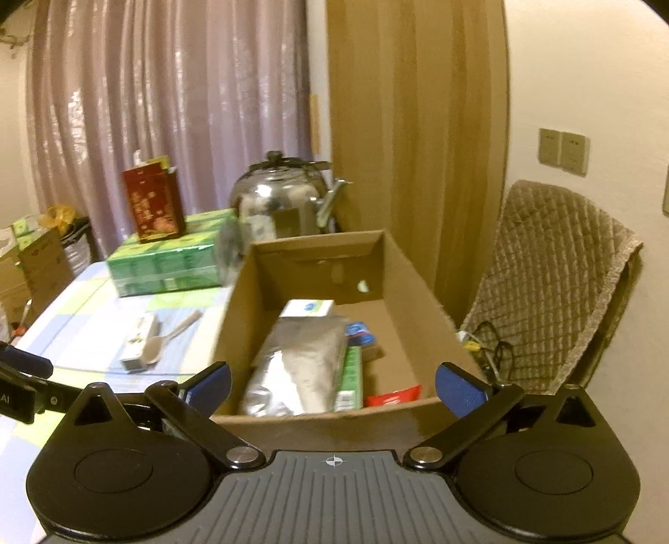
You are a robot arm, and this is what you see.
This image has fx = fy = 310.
<question>Let me know the depth of the cardboard box seen at 422,292.
(A) 8 inches (B) 5 inches (C) 13 inches</question>
<answer>(C)</answer>
<question>Which is further off, the spot at 268,439 or the spot at 467,260?
(A) the spot at 268,439 (B) the spot at 467,260</question>
<answer>(B)</answer>
<question>quick check: the spot at 215,138 or the spot at 453,310 closer to cam?
(A) the spot at 453,310 (B) the spot at 215,138</question>
<answer>(A)</answer>
<question>What distance separates the spot at 124,380 from the camera?
(A) 15 inches (B) 6 inches (C) 9 inches</question>
<answer>(A)</answer>
<question>Depth to the spot at 484,45, please.
(A) 11 inches (B) 16 inches (C) 23 inches</question>
<answer>(C)</answer>
